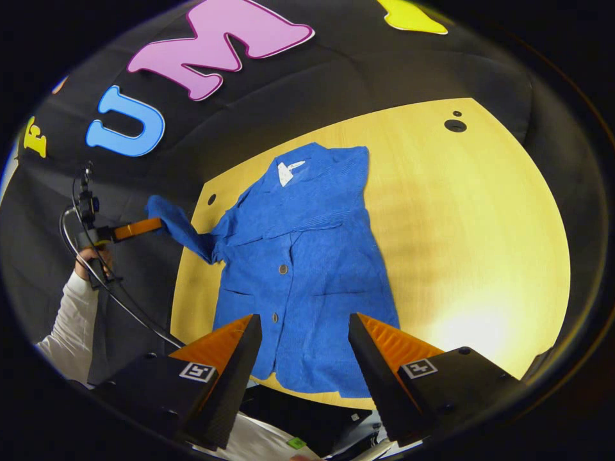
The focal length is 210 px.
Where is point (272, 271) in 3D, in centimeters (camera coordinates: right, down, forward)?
(-7.7, 10.4, 44.3)

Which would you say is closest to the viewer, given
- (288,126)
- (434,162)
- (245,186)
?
(434,162)

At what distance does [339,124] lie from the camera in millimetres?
548

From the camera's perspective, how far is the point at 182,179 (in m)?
0.766

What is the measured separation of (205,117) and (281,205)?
0.387 metres

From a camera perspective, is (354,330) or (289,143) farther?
(289,143)

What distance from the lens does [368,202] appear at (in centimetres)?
39.7

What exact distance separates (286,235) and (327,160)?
9.49 inches

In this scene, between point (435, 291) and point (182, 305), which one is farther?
point (182, 305)

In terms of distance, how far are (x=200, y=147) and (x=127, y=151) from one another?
0.972ft

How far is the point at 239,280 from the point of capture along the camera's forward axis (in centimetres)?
48.9

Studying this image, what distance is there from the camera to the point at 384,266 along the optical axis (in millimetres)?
320

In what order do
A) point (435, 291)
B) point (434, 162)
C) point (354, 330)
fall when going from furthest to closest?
point (434, 162) > point (435, 291) > point (354, 330)

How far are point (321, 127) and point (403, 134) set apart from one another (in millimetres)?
264

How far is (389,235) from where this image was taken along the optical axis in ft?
1.133

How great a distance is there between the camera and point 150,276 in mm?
996

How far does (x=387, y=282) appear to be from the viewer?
0.304 m

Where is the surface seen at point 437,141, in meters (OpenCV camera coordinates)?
(0.302, -0.231, 0.356)

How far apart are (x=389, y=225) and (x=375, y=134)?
0.293m

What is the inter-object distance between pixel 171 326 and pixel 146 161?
774 mm

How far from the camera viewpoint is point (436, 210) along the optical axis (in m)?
0.311

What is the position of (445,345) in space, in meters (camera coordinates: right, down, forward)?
(0.215, 0.192, 0.209)
